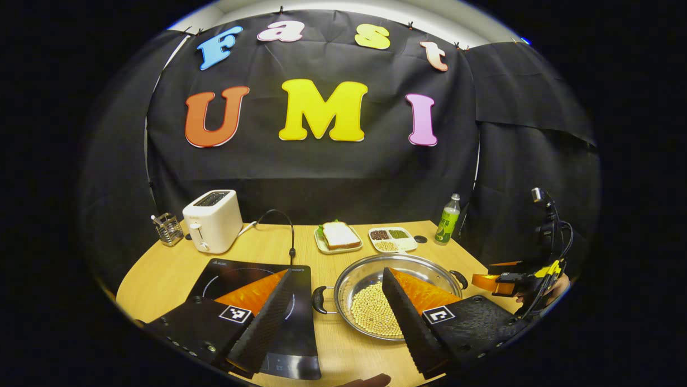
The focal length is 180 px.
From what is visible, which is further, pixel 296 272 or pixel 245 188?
pixel 245 188

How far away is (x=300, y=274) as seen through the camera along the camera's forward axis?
1.074ft

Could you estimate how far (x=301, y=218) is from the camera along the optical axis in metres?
0.73

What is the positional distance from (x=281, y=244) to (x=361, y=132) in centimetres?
55.2

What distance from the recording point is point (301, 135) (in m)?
0.65

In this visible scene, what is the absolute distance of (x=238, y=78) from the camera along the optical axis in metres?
0.49

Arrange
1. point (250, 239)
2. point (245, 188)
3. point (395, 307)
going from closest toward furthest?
point (395, 307) → point (250, 239) → point (245, 188)

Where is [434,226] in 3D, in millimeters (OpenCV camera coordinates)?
(384, 159, 673)

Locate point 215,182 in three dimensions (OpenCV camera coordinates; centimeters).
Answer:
(-54.2, -5.4, 61.3)

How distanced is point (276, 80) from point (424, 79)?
667 millimetres

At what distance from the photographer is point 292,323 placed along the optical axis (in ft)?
0.66

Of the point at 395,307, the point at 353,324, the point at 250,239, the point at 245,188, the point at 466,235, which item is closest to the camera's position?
the point at 395,307

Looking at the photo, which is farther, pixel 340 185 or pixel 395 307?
pixel 340 185

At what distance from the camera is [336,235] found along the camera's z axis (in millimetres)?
535

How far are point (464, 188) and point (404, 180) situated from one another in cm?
39.9

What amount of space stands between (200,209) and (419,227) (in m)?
0.77

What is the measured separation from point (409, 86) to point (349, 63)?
28.7cm

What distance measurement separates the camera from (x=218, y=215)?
0.40 m

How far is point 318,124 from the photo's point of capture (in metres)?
0.64

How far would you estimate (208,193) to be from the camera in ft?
1.64

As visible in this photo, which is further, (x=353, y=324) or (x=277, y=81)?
(x=277, y=81)

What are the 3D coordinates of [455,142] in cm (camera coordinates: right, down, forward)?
(55.0, -28.6, 71.9)

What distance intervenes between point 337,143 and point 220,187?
0.53 meters
